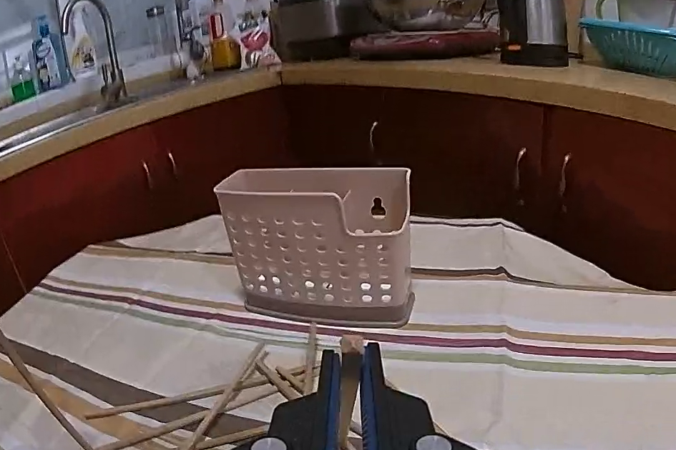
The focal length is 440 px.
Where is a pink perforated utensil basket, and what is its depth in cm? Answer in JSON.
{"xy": [320, 241], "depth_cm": 40.2}
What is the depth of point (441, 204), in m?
0.87
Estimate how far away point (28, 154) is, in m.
0.70
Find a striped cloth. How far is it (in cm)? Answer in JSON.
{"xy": [662, 396], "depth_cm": 29.7}
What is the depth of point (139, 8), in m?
1.36
